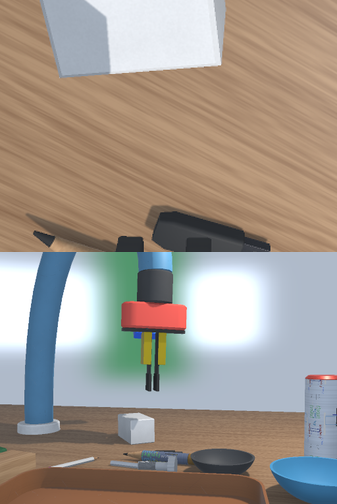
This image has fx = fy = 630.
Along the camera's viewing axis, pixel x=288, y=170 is 24.6 cm out.
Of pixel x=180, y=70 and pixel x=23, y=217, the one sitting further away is pixel x=23, y=217.
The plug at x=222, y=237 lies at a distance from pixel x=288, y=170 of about 3.9 cm.
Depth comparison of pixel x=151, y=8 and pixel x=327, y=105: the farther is pixel x=327, y=105.
